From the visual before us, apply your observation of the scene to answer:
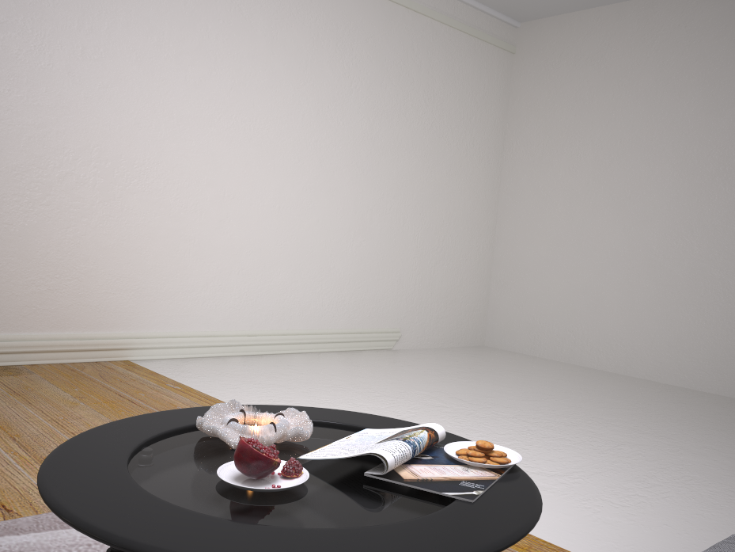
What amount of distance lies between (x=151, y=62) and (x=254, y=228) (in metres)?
1.31

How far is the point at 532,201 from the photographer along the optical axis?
263 inches

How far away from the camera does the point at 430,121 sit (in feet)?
20.4

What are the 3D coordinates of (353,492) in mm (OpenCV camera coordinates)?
(-25, 391, 1266)

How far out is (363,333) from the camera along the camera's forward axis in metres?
5.91

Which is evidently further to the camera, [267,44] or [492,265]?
[492,265]

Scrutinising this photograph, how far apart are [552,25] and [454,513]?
629 cm

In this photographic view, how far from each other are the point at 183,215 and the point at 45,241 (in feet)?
2.92

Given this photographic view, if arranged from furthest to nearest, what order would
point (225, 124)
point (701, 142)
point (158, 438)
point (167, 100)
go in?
point (701, 142) → point (225, 124) → point (167, 100) → point (158, 438)

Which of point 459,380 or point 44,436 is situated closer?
point 44,436

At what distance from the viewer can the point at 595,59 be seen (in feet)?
20.5

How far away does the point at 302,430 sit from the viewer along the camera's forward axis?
148 cm

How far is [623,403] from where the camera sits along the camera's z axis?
466cm

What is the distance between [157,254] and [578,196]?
12.3 feet

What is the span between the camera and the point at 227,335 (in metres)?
5.03

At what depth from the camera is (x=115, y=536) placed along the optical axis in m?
0.99

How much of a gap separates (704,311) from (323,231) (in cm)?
306

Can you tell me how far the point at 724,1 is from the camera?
5.43 metres

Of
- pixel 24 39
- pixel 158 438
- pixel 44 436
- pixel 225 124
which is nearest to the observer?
pixel 158 438

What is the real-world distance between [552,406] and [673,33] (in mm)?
3411

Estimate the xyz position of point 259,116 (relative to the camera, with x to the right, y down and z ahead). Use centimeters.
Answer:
(-78, -115, 506)

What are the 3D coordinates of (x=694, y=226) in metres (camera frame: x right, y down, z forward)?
(2.61, -0.40, 5.53)

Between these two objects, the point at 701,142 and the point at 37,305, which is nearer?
the point at 37,305
